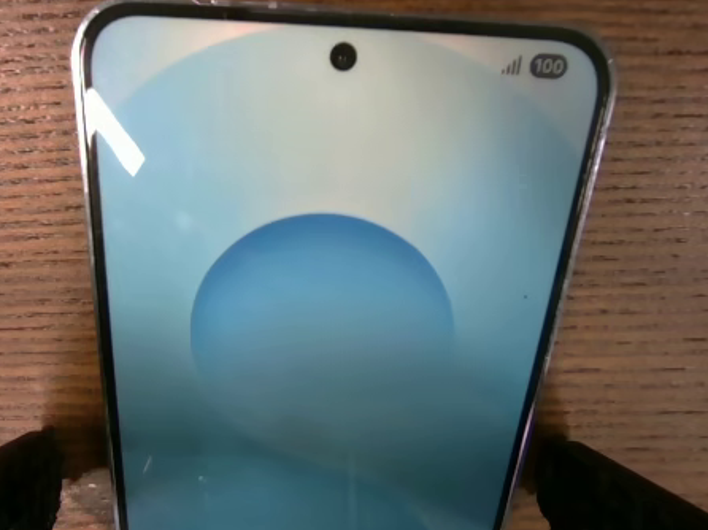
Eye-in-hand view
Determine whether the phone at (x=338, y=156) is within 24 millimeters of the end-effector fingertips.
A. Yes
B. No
B.
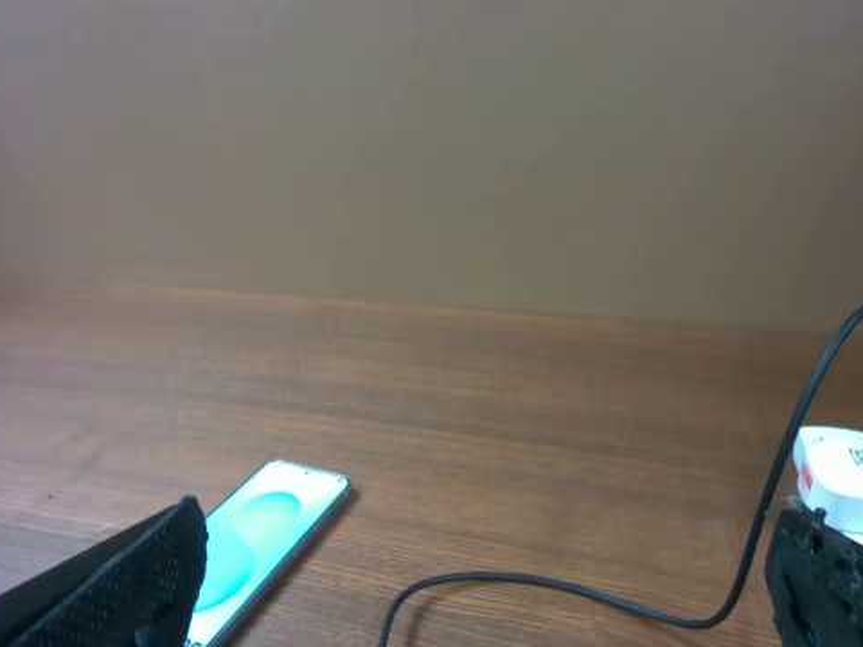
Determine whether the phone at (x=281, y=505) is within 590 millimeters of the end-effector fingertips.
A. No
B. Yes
B.
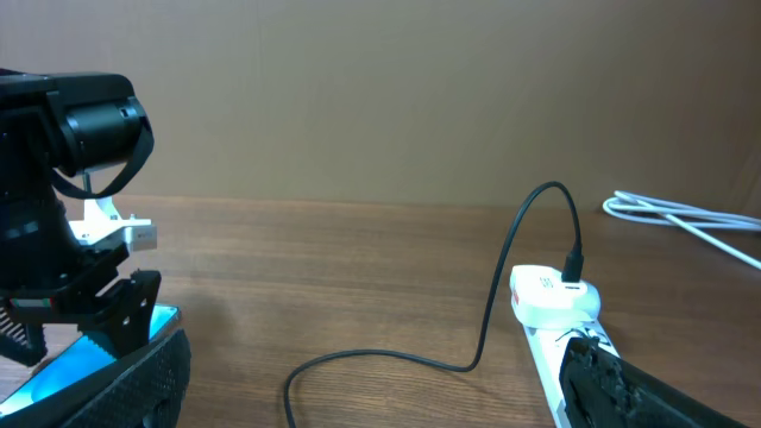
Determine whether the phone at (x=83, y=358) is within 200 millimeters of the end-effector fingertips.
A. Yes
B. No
B.
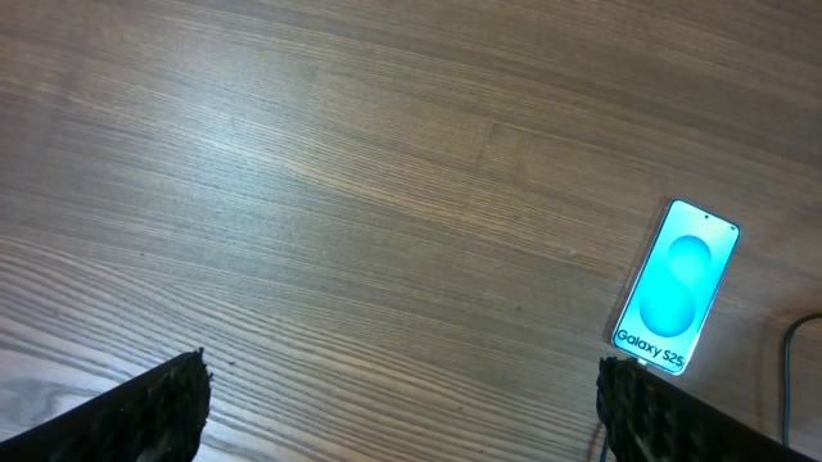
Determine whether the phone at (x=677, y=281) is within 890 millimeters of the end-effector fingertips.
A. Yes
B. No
A.
